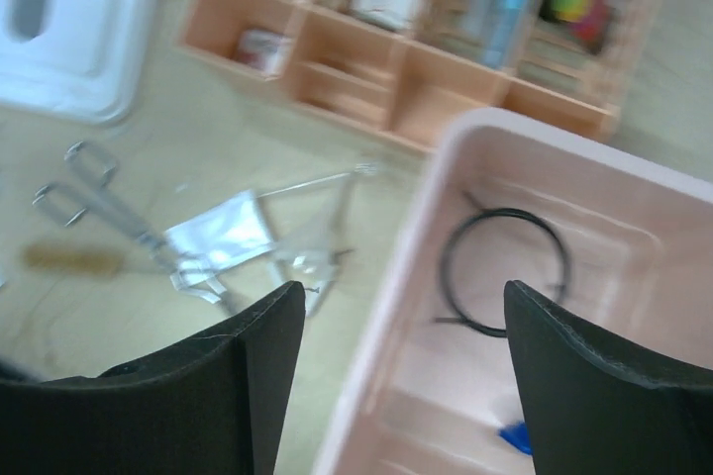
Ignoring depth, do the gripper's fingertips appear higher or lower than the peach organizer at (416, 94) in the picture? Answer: lower
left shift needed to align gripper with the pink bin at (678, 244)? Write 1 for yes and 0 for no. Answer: 0
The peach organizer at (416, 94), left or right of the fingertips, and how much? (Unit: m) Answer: right by 0.009 m
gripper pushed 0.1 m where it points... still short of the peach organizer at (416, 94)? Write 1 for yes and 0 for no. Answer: 1
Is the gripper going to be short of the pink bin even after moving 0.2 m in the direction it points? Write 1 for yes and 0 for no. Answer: 0
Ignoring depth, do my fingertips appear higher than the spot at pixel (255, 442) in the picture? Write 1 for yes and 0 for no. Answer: 1
